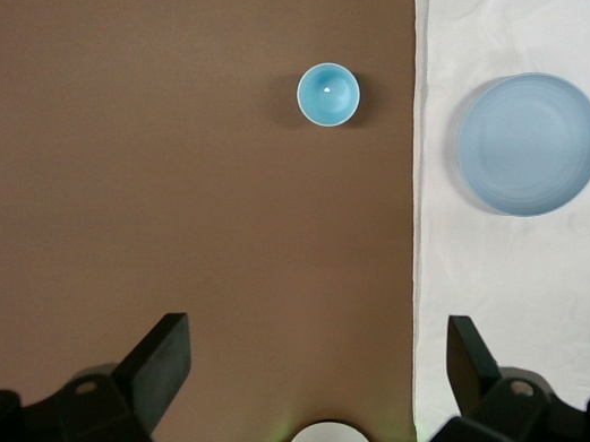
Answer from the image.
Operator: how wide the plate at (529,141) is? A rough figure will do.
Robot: 20 centimetres.
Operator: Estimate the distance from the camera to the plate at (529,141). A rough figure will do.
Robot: 61 centimetres.
